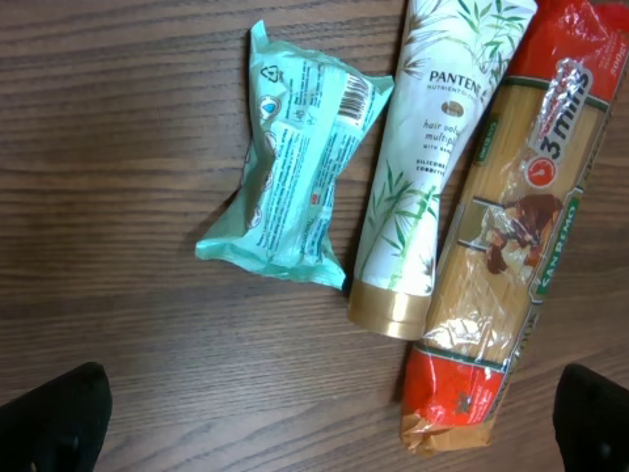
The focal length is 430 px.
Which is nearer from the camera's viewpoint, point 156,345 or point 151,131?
point 151,131

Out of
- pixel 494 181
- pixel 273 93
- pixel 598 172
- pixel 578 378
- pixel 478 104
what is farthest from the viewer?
pixel 598 172

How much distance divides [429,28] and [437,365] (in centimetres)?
20.6

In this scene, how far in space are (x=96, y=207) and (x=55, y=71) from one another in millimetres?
68

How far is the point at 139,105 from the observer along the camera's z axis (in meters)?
0.22

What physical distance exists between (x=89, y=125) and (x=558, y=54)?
0.26 meters

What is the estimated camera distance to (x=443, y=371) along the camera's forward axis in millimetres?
278

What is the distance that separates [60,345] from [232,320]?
0.09 meters

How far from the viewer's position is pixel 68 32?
0.671 ft

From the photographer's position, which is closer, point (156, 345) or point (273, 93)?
point (273, 93)

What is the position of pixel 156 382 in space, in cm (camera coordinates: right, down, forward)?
(-9.4, 8.8, 25.6)

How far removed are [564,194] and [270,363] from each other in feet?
0.71

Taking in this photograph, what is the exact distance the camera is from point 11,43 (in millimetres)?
200

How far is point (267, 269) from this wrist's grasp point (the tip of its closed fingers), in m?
0.13

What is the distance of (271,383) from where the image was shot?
0.28 m

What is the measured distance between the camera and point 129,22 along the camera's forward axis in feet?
0.69

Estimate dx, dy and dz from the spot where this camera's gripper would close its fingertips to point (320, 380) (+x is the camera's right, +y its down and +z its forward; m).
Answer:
(0.003, 0.064, 0.192)

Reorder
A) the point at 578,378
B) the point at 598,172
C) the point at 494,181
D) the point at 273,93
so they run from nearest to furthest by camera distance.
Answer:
the point at 578,378 < the point at 273,93 < the point at 494,181 < the point at 598,172

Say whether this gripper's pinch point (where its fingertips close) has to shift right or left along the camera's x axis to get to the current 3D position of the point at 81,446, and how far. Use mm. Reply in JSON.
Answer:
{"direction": "left", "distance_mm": 48}

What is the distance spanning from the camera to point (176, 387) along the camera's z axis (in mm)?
260

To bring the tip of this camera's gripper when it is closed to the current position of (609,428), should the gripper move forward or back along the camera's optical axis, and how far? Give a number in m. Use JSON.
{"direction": "back", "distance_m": 0.022}

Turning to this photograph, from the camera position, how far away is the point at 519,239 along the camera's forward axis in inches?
10.56

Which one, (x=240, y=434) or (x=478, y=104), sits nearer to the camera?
(x=478, y=104)

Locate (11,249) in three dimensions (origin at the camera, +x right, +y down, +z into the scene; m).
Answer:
(-0.154, 0.007, 0.219)

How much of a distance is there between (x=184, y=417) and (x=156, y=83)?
0.647 feet

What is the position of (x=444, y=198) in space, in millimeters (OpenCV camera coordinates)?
(87, -25, 281)

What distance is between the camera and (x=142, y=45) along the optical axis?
0.703ft
